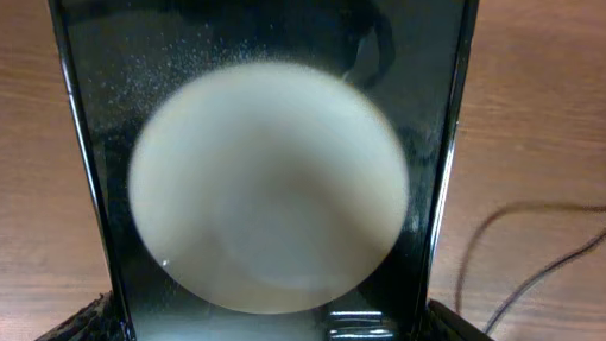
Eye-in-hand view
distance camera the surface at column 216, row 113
Approximately 2.9 inches.
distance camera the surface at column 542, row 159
Approximately 14.0 inches.
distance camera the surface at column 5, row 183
Approximately 11.1 inches.
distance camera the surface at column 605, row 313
Approximately 15.0 inches.
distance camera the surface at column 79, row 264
Approximately 11.7 inches.
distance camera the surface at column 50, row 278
Approximately 11.6 inches.
